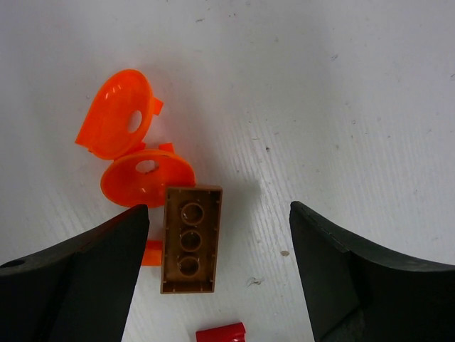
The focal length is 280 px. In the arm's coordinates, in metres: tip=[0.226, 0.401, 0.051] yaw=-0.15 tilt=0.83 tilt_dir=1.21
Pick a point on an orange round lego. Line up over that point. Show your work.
Orange round lego: at (125, 95)
Where the gripper would land: (215, 206)
Gap right in the image ≈ -0.046 m
Gap up in the image ≈ 0.060 m
Image right, in the arm's axes = (cos(yaw), sin(yaw)) = (cos(-0.15), sin(-0.15)) = (0.989, -0.149)
Image up, in the arm's axes = (-sin(yaw), cos(yaw)) = (0.149, 0.989)
Move = gap right × image right + gap up × image up = -0.046 × (0.989, -0.149) + 0.060 × (0.149, 0.989) = (-0.037, 0.066) m
Target = tip + move = (0.226, 0.401) + (-0.037, 0.066) = (0.189, 0.467) m
Length of the move = √((-0.037)² + 0.066²) = 0.076 m
Lined up already (within 0.02 m)? 0.076 ≥ 0.02, so no
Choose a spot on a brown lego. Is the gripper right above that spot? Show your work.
Brown lego: at (192, 208)
Where the gripper would land: (215, 206)
Gap right in the image ≈ -0.013 m
Gap up in the image ≈ -0.001 m
Image right, in the arm's axes = (cos(yaw), sin(yaw)) = (cos(-0.15), sin(-0.15)) = (0.989, -0.149)
Image up, in the arm's axes = (-sin(yaw), cos(yaw)) = (0.149, 0.989)
Move = gap right × image right + gap up × image up = -0.013 × (0.989, -0.149) + (-0.001) × (0.149, 0.989) = (-0.013, 0.001) m
Target = tip + move = (0.226, 0.401) + (-0.013, 0.001) = (0.213, 0.402) m
Length of the move = √((-0.013)² + 0.001²) = 0.013 m
Lined up (within 0.02 m)? 0.013 < 0.02, so yes
